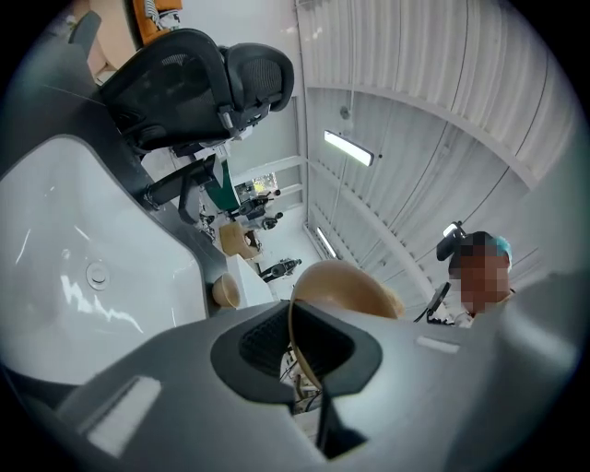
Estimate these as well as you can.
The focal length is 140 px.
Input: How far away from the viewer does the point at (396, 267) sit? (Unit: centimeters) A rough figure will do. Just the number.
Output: 219
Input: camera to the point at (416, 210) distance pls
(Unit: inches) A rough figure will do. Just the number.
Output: 60
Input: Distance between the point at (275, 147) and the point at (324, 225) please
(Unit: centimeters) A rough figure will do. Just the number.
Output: 273
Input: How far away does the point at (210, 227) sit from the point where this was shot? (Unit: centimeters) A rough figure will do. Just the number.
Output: 198
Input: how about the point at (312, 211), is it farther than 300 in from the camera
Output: No.
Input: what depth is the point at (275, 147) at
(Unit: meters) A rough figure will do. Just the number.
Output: 3.24
